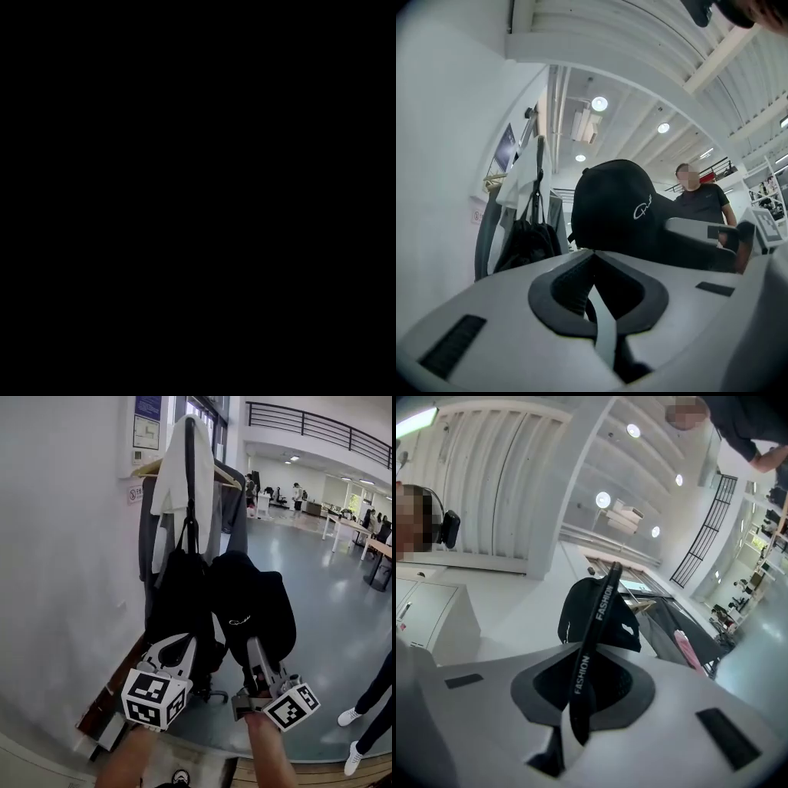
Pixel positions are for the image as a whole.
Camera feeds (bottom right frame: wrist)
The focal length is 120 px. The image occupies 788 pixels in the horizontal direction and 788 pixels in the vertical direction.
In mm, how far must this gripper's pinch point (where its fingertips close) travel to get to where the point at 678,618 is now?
653

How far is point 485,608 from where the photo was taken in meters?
0.792

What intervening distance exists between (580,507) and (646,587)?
3.792 meters

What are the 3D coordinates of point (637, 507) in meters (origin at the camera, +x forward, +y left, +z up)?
(4.336, -2.055, 3.806)

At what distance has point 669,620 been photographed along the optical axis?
56.1cm

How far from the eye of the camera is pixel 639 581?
166.85 inches

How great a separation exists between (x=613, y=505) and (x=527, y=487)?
149.61 inches

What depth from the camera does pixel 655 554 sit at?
18.550 ft

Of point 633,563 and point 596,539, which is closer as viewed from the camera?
point 596,539

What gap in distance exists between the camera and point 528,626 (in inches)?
33.94

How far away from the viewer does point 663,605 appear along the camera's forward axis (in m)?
0.617

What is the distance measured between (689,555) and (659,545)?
5.779ft

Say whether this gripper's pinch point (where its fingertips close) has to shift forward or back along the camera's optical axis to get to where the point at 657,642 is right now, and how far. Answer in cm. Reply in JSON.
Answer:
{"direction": "forward", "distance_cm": 36.5}

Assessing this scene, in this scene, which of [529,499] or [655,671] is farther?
[529,499]

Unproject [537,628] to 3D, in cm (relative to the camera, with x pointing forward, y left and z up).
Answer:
(89.2, 45.6, -30.8)

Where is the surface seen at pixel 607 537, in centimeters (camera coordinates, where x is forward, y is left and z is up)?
(390.8, -54.6, 194.0)

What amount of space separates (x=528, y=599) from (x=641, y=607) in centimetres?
104.1

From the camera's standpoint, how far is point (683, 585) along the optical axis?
4.572 m

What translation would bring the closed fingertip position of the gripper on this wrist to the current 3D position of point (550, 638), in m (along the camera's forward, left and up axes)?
(0.763, 0.325, -0.328)

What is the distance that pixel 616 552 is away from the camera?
436.2 cm

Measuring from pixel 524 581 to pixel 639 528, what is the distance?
5.395 metres

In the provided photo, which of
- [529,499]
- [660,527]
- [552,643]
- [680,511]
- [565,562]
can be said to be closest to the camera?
[552,643]

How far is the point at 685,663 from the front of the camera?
36.1 cm

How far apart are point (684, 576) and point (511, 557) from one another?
6.213 metres

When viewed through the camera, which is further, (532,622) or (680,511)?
(680,511)

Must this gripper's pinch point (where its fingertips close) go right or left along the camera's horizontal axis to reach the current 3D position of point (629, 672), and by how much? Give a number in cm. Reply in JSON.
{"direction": "right", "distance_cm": 3.8}

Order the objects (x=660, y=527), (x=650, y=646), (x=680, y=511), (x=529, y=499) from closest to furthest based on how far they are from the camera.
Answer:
(x=650, y=646), (x=529, y=499), (x=680, y=511), (x=660, y=527)
